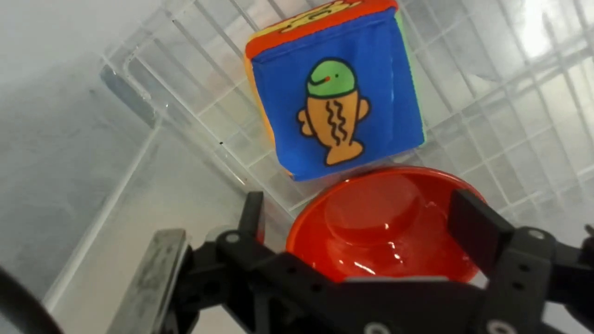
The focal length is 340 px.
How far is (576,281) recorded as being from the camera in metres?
0.115

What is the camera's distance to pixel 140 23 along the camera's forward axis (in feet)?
0.747

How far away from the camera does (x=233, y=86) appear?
0.250m

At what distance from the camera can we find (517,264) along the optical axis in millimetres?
96

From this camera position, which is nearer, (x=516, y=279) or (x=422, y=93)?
(x=516, y=279)

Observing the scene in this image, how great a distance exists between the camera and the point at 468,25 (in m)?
0.226

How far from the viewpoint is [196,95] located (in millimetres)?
253

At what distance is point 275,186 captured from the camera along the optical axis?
0.292m

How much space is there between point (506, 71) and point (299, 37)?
163 mm

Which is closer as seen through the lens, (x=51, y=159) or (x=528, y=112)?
(x=51, y=159)

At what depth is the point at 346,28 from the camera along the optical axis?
16.5 centimetres

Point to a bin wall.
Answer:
(138, 209)

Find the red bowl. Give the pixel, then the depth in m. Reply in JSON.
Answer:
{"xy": [371, 216], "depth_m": 0.285}

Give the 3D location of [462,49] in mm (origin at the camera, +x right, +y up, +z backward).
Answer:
(113, 82, -234)

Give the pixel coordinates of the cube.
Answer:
[341,101]

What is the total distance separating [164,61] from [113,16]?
0.040m

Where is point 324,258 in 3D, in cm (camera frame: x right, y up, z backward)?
(2.1, -7.5, -28.4)

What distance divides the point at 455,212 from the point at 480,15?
14.5 centimetres

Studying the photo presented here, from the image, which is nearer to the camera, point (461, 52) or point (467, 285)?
point (467, 285)

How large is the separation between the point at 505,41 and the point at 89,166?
0.277m
